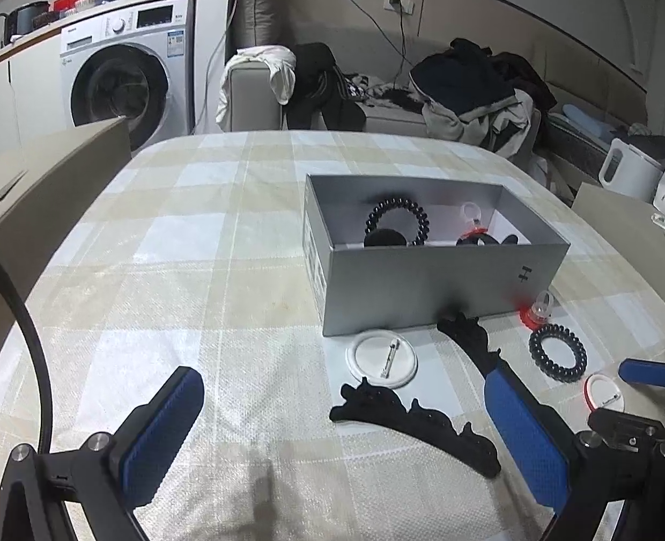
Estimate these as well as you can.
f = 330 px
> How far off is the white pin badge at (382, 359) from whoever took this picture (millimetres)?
186 mm, roughly.
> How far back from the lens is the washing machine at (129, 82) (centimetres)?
It's roughly 100.4 cm from the lens.
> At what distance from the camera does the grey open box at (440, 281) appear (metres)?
About 0.188 m.
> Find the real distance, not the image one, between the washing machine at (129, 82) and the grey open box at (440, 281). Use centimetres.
roughly 144.3 cm
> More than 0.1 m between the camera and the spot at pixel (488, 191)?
Yep
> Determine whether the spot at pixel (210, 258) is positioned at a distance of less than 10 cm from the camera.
Nope
